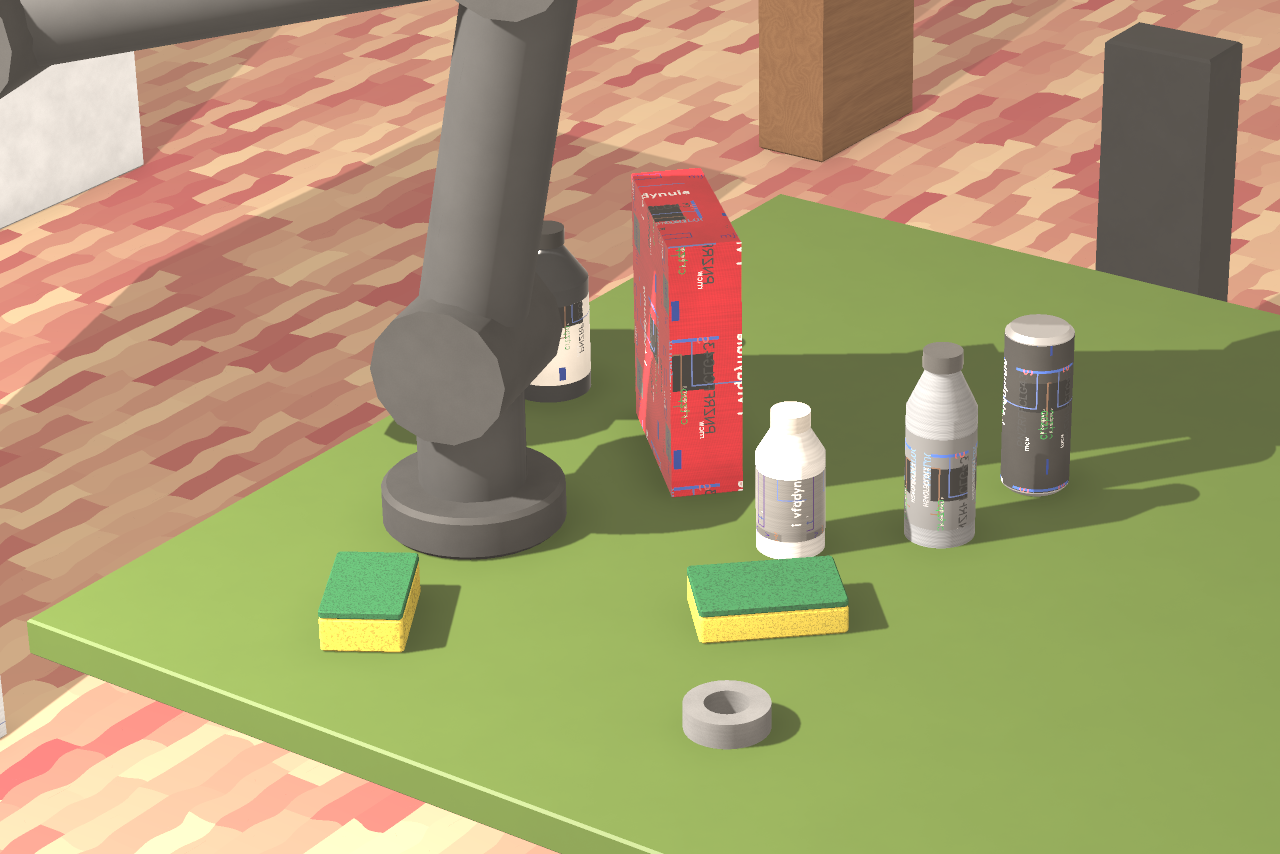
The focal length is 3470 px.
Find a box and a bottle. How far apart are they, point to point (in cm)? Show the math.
Box: pixel (688, 331), depth ≈ 263.1 cm
Bottle: pixel (790, 485), depth ≈ 256.5 cm
Offset in the image plane ≈ 13.8 cm
Depth offset = 263.1 - 256.5 = 6.6 cm
Distance = √(offset in the image plane² + depth offset²) = √(13.8² + 6.6²) = 15.3 cm
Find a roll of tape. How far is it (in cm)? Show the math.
Position in the image: (727, 714)
Opposite edges: (682, 714), (771, 714)
Apparent size = 771 - 682 = 89 px
Real size ≈ 6.0 cm
Depth = focal length · real size / apparent size = 3470 · 6.0 / 89 = 233.9 cm
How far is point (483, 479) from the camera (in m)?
2.604
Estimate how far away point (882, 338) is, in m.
2.954
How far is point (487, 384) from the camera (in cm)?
253.8
